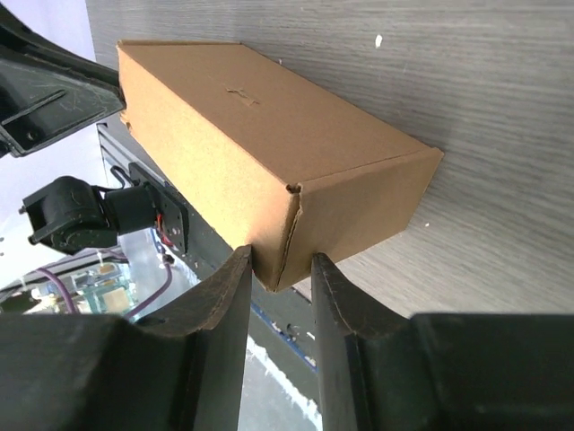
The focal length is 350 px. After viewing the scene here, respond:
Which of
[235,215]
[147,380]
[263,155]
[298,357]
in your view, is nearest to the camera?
[147,380]

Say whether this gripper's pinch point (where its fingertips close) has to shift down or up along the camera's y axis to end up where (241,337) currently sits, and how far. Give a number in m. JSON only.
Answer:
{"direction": "down", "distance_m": 0.019}

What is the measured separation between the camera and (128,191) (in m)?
0.476

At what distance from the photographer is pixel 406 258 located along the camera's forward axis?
19.7 centimetres

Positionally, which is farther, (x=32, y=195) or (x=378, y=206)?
(x=32, y=195)

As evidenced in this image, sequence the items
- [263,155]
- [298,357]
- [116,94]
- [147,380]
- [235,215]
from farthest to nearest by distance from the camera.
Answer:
[298,357], [116,94], [235,215], [263,155], [147,380]

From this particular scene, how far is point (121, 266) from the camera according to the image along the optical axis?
32.67 inches

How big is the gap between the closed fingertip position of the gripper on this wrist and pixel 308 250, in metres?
0.017

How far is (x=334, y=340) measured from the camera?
70 millimetres

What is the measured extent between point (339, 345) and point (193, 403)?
2.8 centimetres

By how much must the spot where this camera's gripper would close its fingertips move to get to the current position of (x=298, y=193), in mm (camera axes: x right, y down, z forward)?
(6, -25, -35)

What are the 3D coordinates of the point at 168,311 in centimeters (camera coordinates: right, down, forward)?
(-2.8, 2.3, 8.3)

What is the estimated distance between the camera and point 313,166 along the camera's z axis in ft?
0.416

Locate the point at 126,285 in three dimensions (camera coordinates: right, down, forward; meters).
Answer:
(-0.399, 0.175, 0.863)

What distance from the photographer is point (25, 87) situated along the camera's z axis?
0.214 metres

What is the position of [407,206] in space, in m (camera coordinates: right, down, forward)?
(0.059, -0.004, 0.173)

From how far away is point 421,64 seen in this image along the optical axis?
161 mm

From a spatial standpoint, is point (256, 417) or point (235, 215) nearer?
point (235, 215)

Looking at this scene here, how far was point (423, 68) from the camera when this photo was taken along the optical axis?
6.35 inches

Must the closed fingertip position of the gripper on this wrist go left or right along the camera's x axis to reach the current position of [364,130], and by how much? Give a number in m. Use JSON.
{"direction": "right", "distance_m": 0.039}

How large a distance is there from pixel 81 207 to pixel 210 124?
1.142ft

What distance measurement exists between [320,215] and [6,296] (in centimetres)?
83.3

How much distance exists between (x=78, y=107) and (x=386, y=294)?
0.755ft

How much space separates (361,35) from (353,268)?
0.138 m

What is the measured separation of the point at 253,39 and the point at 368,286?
19.1 centimetres

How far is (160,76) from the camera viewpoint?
0.578ft
